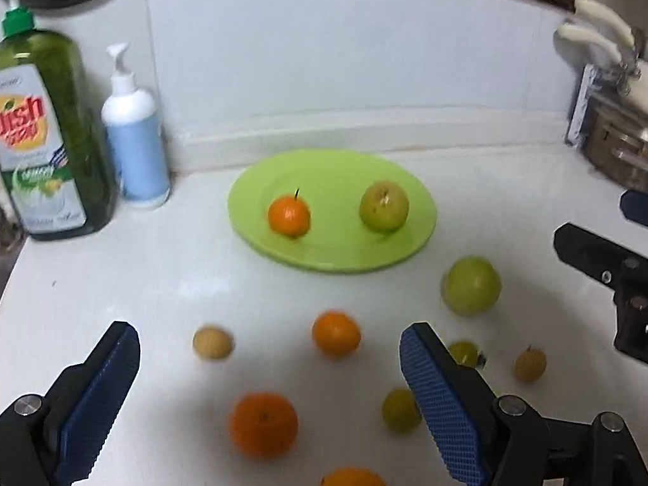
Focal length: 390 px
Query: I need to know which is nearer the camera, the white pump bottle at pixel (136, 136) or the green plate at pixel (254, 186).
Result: the white pump bottle
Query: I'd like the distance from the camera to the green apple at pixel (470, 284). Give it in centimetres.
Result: about 27.0 cm
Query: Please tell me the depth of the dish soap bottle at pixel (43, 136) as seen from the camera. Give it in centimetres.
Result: about 31.5 cm
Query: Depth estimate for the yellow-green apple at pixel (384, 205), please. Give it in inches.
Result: about 13.9 in
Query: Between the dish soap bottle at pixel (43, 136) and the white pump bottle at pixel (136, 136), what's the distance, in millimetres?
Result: about 96 mm
